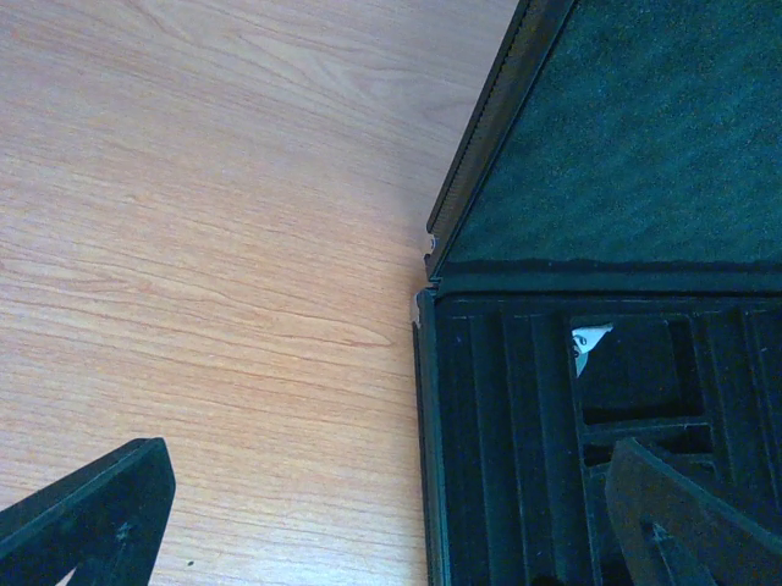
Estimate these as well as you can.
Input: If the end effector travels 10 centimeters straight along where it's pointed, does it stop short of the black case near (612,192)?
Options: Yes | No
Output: Yes
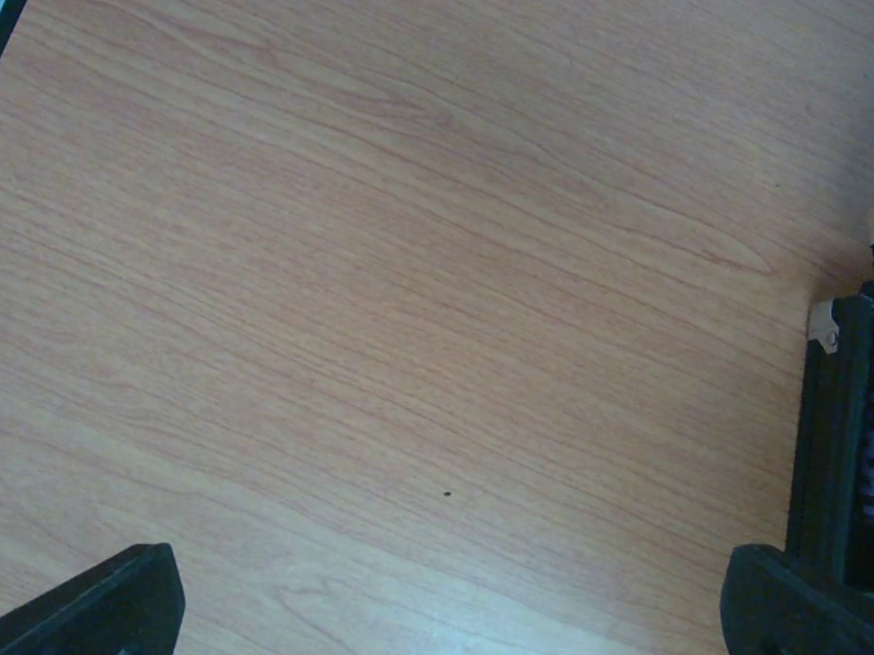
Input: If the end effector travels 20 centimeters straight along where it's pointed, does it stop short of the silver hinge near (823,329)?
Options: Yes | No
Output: No
